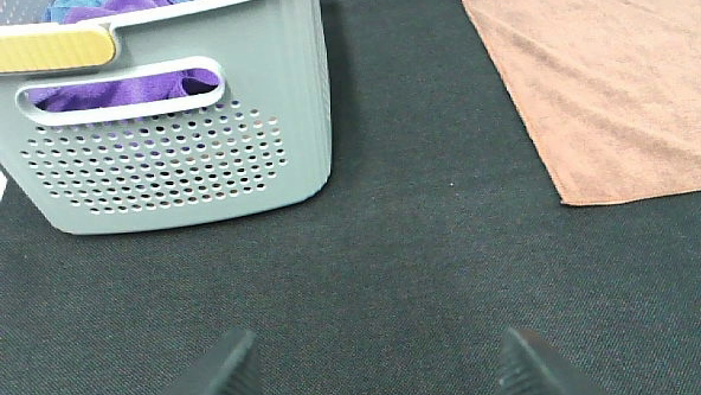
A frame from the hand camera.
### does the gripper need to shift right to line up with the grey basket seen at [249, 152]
no

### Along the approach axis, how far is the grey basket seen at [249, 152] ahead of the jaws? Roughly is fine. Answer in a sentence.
Measured along the approach axis, the fingertips are short of the grey basket seen at [249, 152] by 30 cm.

